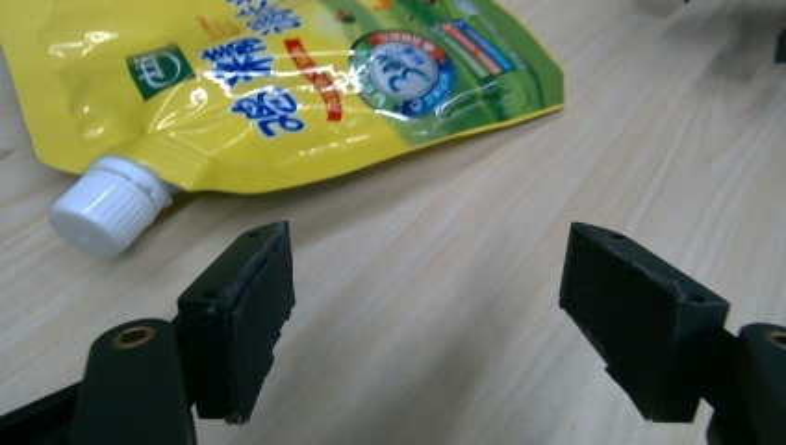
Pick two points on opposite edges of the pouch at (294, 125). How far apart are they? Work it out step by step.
Actual size ≈ 17.3 cm
Opposite edges: (26, 125), (510, 125)
Size in pixels = 510 - 26 = 484 px
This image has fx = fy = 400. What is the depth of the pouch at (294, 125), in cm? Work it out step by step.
Depth = focal length · actual size / size in pixels = 400 · 17.3 / 484 = 14.3 cm
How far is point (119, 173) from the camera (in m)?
0.111
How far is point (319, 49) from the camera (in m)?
0.155
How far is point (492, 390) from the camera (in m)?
0.121
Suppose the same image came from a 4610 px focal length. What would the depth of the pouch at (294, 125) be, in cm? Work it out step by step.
Depth = focal length · actual size / size in pixels = 4610 · 17.3 / 484 = 164.8 cm
